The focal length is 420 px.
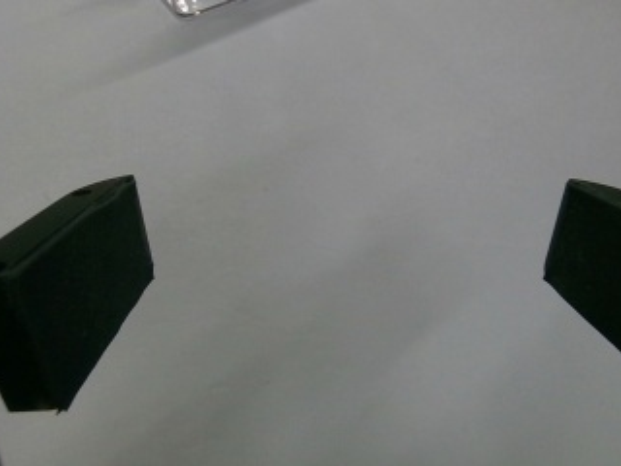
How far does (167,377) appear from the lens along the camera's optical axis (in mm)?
148

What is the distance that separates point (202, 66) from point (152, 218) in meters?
0.10

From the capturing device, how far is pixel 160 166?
192 mm

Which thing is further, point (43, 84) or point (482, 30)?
point (482, 30)

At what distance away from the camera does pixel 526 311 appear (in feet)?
0.55

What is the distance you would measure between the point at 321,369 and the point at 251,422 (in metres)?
0.03

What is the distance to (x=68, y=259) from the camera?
0.227ft

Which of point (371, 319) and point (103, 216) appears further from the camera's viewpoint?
point (371, 319)

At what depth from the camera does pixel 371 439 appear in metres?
0.14

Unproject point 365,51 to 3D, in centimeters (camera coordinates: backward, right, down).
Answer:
(-23.9, 3.2, -10.4)

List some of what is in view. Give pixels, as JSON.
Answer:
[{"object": "organiser", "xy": [195, 6]}]

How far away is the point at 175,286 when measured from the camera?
0.16 m

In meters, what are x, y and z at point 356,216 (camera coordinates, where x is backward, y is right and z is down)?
(-0.185, 0.020, -0.007)

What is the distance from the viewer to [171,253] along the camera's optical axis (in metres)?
0.17

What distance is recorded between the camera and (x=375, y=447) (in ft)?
0.46

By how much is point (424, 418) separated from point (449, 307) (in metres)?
0.04

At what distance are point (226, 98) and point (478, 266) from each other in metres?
0.15

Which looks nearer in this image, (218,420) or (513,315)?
(218,420)
